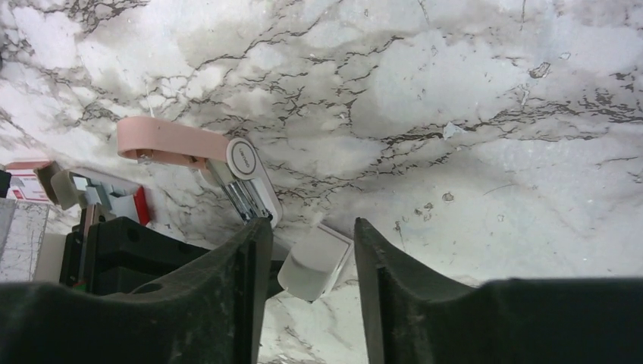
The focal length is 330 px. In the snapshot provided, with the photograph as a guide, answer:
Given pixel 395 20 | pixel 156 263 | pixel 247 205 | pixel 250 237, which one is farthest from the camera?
pixel 247 205

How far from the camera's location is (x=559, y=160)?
0.498ft

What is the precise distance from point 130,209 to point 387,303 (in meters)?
0.248

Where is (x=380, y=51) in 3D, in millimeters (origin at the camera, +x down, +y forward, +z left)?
(-64, 159, -28)

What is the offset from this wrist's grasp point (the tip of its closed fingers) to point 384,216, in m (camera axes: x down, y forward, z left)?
(0.001, 0.050, -0.042)

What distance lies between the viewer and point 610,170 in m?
0.146

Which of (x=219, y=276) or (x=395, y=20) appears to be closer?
(x=219, y=276)

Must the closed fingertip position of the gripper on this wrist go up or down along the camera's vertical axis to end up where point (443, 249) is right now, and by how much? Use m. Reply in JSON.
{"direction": "down", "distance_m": 0.020}

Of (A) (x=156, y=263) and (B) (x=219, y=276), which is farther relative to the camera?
(A) (x=156, y=263)

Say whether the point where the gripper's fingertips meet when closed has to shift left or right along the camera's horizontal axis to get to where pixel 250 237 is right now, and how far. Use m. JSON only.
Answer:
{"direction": "left", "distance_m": 0.020}

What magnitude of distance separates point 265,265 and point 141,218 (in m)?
0.182

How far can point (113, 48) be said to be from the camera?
216mm

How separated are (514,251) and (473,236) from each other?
0.074ft

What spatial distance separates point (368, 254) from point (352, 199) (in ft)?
0.315

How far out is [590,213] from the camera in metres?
0.157

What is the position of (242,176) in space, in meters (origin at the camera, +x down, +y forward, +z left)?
(-0.005, 0.196, 0.048)

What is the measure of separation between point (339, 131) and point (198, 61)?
0.315ft

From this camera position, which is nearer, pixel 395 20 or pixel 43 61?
pixel 395 20

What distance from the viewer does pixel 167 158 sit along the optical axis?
0.579 feet

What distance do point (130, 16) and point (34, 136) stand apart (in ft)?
0.586

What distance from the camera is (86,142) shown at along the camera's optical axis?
26.9 cm

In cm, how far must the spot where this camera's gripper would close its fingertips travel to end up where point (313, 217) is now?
6.9

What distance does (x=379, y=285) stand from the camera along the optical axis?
0.086 m

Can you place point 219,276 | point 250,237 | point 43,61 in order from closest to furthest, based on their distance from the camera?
point 219,276 → point 250,237 → point 43,61

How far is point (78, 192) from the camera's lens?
0.288m

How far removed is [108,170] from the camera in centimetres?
27.5

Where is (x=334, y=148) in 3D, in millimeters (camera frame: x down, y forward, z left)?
(-21, 190, -7)
